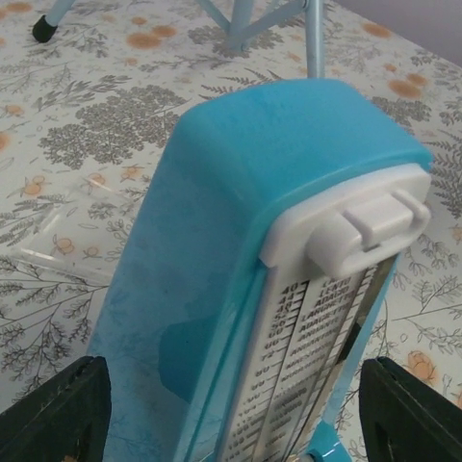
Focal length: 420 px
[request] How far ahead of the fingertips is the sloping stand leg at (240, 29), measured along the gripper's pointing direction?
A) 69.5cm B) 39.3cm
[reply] B)
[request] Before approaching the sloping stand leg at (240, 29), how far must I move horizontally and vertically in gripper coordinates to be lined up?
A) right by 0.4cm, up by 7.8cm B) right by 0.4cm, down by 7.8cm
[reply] A)
